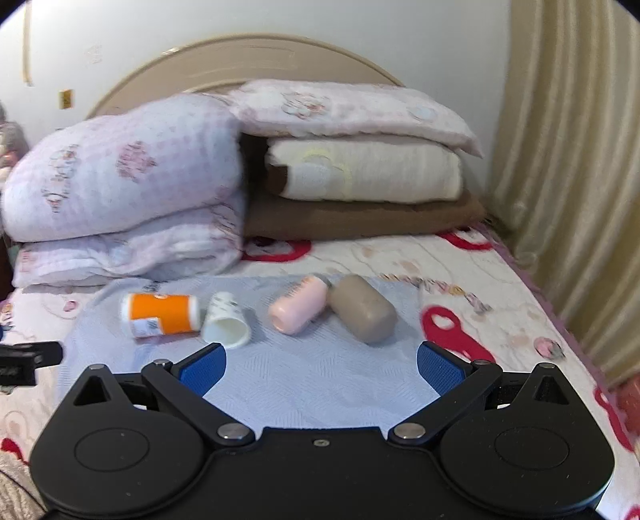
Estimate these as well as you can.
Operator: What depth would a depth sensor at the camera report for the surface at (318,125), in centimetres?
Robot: 58.8 centimeters
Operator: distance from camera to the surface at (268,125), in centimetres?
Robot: 57.1 centimeters
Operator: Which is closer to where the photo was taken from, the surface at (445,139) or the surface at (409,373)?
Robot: the surface at (409,373)
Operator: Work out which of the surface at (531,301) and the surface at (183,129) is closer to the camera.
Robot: the surface at (183,129)
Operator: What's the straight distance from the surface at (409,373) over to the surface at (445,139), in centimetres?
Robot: 56.1 centimeters
